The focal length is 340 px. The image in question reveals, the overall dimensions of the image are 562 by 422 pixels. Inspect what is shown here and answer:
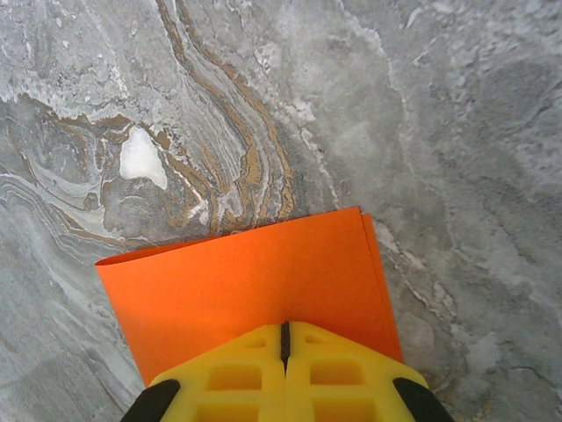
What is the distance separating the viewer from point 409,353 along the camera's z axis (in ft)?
0.262

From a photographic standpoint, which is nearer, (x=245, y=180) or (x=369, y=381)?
(x=369, y=381)

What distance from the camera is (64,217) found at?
13.6 centimetres

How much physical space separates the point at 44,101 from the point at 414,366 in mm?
149

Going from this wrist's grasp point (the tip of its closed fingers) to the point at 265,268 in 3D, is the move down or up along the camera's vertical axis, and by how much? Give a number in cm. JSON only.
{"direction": "up", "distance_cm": 2.0}

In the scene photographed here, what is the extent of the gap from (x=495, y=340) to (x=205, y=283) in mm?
74

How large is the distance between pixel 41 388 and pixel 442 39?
0.239 m

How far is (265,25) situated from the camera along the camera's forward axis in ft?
0.257

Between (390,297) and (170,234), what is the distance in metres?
0.069

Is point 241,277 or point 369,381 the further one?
point 241,277

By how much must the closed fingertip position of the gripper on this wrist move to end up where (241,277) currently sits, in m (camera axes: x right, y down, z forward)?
(-0.012, -0.017, 0.001)

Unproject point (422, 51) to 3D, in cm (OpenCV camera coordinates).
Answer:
(2.7, -3.0, 6.5)

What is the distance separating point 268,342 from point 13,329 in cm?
18.1

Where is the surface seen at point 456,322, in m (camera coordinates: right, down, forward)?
(0.037, 0.024, 0.073)

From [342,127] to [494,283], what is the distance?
0.045m

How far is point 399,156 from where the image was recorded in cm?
7.1

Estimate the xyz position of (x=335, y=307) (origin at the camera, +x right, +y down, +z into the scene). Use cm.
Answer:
(1.3, 2.4, 8.5)

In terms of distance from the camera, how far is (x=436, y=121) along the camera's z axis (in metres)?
0.066

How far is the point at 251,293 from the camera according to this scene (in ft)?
0.310

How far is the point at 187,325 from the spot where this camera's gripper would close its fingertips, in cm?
3.7

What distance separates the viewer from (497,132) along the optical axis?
6.2 cm

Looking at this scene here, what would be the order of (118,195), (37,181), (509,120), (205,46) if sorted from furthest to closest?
(37,181), (118,195), (205,46), (509,120)

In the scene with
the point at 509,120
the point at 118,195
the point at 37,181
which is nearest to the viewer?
the point at 509,120

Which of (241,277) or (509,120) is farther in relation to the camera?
(241,277)

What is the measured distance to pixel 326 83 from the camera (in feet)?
0.246

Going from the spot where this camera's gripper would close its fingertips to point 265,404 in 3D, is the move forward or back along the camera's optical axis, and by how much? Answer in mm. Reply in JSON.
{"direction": "back", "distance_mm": 37}

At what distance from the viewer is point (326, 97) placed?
0.248 ft
